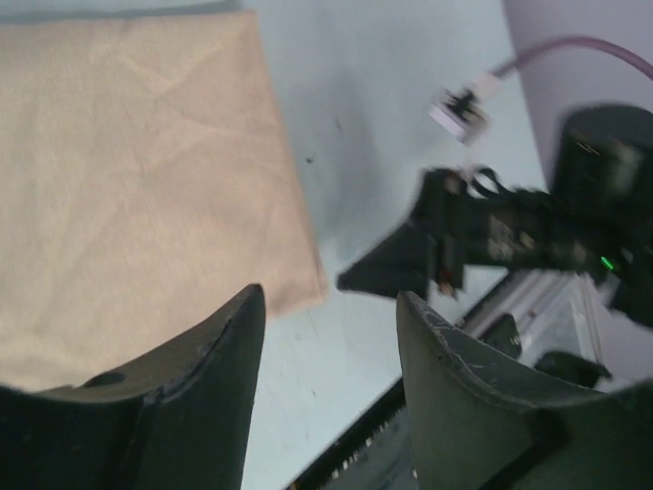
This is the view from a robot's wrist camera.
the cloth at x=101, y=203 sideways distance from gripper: 15.6 cm left
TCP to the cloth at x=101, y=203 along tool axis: 13.1 cm
